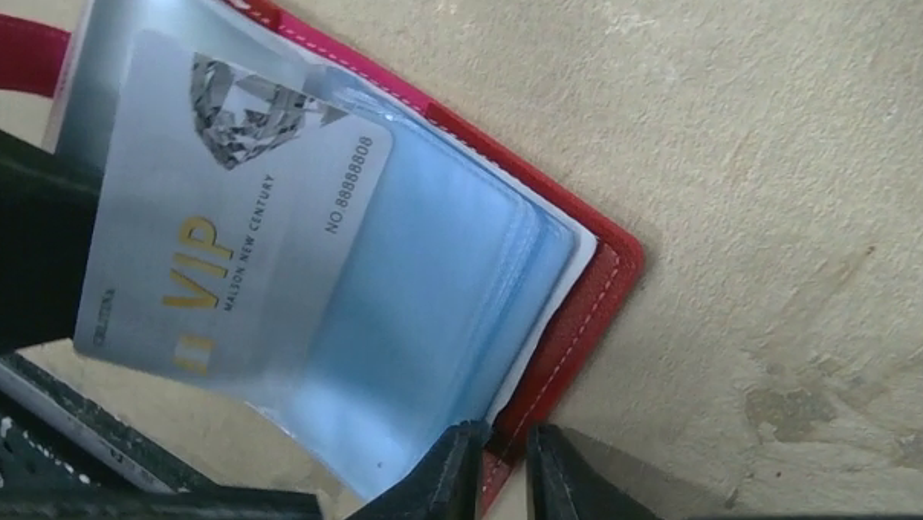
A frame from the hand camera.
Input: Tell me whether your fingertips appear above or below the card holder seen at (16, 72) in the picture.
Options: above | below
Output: below
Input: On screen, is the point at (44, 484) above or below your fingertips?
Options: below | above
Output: below
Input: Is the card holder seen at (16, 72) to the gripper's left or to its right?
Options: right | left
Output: left
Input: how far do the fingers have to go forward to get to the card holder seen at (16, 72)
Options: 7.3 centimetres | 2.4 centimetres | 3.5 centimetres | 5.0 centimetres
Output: 7.3 centimetres
